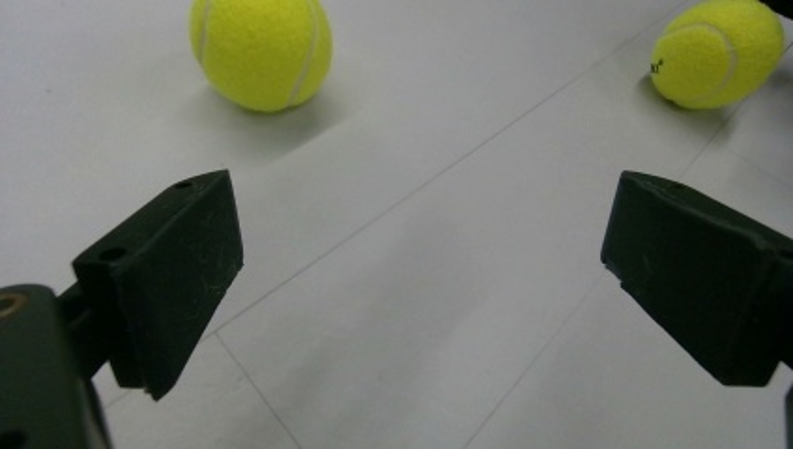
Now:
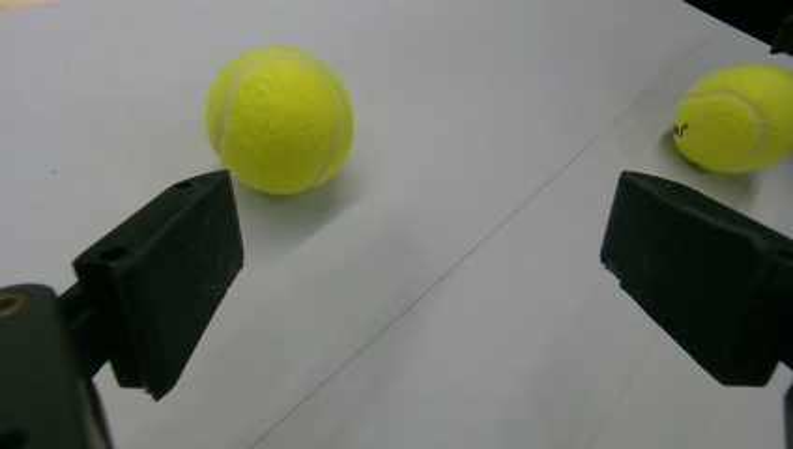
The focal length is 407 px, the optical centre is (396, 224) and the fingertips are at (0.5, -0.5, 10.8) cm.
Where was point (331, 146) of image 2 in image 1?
[310, 65]
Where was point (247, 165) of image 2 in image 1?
[228, 71]
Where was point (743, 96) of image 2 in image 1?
[714, 25]
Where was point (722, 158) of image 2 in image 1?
[696, 90]
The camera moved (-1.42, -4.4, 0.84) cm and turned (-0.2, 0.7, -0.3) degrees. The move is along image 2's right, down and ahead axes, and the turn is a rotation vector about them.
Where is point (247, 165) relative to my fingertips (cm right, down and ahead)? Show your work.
Match in image 1: (228, 71)
Lens distortion: small
Corrected for the turn = (228, 71) rotated by (0.2, -0.7, 0.3) degrees = (223, 68)
Disparity in y = 68 - 165 = -97 px
Pixels from centre = 68 - 224 = -156 px
Depth = (focal length * move down - pixels from centre * move ahead) / disparity = (407 * (-4.4) - (-156) * 0.84) / (-97) = (-1790.8 - (-131.04)) / (-97) = -1659.76 / (-97) = 17.1 cm
Right of the camera = (x - centre x) * depth / focal length = (247 - 396) * 17.1 / 407 = -6.3 cm
Down from the camera = (y - centre y) * depth / focal length = (165 - 224) * 17.1 / 407 = -2.5 cm
From the fingertips = (right, down, depth) - fingertips = (-6.3, -2.5, 17.1) - (0.5, -0.5, 10.8) = (-6.8, -2.0, 6.3) cm
Between the fingers? no
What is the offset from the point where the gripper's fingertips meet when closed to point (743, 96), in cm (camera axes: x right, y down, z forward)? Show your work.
Match in image 1: (714, 25)
Lens distortion: small
Corrected for the turn = (714, 25) rotated by (0.2, -0.7, 0.3) degrees = (708, 27)
Disparity in y = 27 - 96 = -69 px
Pixels from centre = 27 - 224 = -197 px
Depth = (focal length * move down - pixels from centre * move ahead) / disparity = (407 * (-4.4) - (-197) * 0.84) / (-69) = (-1790.8 - (-165.48)) / (-69) = -1625.32 / (-69) = 23.6 cm
Right of the camera ~ 20.4 cm
Down from the camera ~ -7.5 cm
From the fingertips = (right, down, depth) - fingertips = (20.4, -7.5, 23.6) - (0.5, -0.5, 10.8) = (19.9, -7.0, 12.8) cm
Between the fingers? no
